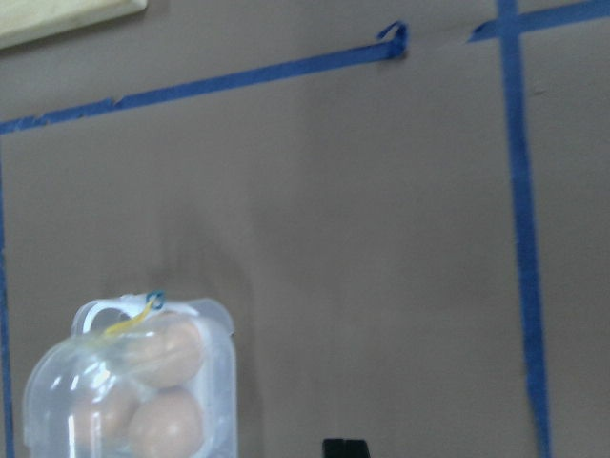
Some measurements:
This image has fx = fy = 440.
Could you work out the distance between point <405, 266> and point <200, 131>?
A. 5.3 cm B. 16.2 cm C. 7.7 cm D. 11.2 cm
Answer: B
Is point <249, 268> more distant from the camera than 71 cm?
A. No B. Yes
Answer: A
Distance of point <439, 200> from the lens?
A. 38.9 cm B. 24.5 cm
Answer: B
